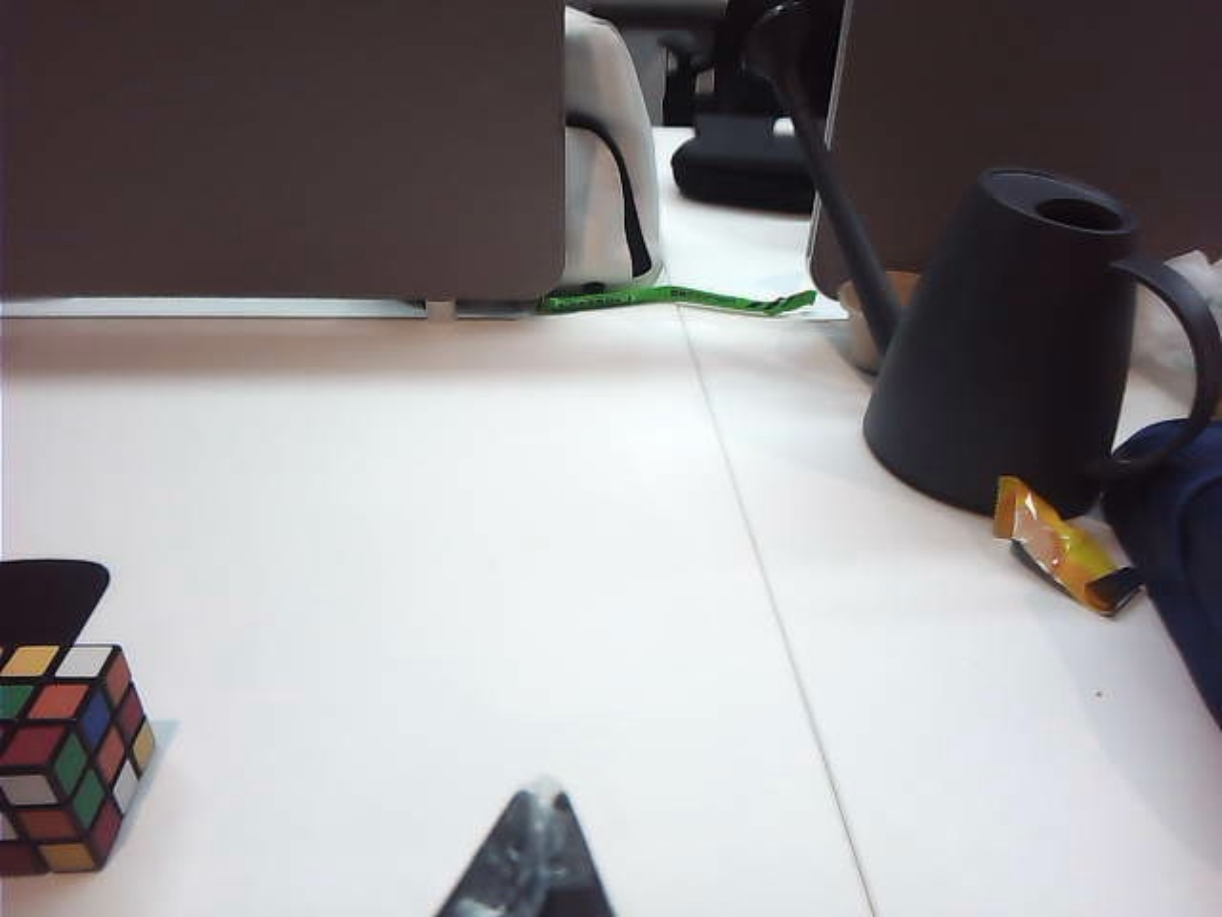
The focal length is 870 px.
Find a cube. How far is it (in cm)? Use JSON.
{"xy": [79, 740], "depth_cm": 30.0}
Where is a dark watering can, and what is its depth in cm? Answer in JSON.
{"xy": [1003, 373], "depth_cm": 49.4}
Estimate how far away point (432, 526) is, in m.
0.491
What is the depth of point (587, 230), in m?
0.750
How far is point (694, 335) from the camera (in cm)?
72.3
